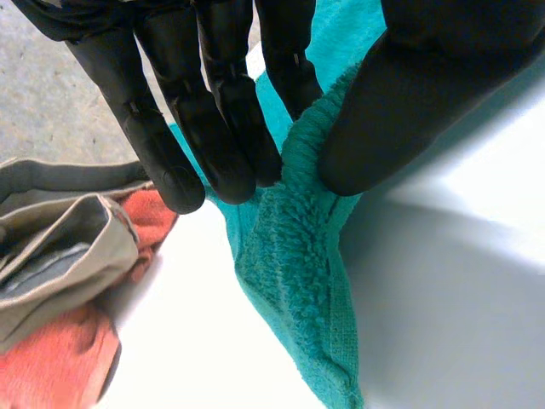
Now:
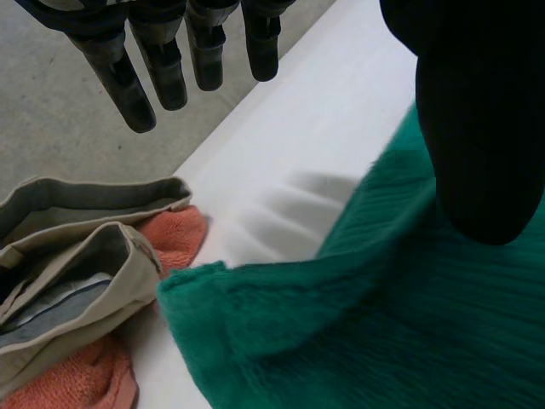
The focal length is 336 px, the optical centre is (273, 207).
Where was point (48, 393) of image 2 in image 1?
[39, 345]
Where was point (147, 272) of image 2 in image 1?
[125, 238]
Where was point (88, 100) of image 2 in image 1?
[61, 95]
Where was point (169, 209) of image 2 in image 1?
[143, 187]
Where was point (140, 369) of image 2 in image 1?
[121, 328]
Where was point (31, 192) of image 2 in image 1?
[12, 174]
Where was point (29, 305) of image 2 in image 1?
[15, 273]
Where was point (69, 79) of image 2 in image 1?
[40, 74]
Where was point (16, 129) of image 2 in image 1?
out of view
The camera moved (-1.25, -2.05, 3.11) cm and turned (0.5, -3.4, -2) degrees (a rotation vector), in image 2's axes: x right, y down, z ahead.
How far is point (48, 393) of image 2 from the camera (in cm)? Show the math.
In image 1: (39, 345)
Lens distortion: small
Without the rotation = (39, 345) rotated by (-0.5, 3.4, 2) degrees = (62, 335)
Shift in y = 335 − 393 = -58 px
Pixels from centre = 335 − 207 = 128 px
Depth = (focal length × move down − pixels from centre × move ahead) / shift = (336 × (-2.05) − 128 × 3.11) / (-58) = (-688.8 − 398.08) / (-58) = -1086.88 / (-58) = 18.7 cm
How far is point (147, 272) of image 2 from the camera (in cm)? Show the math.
In image 1: (125, 238)
Lens distortion: small
Without the rotation = (125, 238) rotated by (-0.5, 3.4, 2) degrees = (147, 235)
Shift in y = 235 − 272 = -37 px
Pixels from centre = 235 − 207 = 28 px
Depth = (focal length × move down − pixels from centre × move ahead) / shift = (336 × (-2.05) − 28 × 3.11) / (-37) = (-688.8 − 87.08) / (-37) = -775.88 / (-37) = 21.0 cm
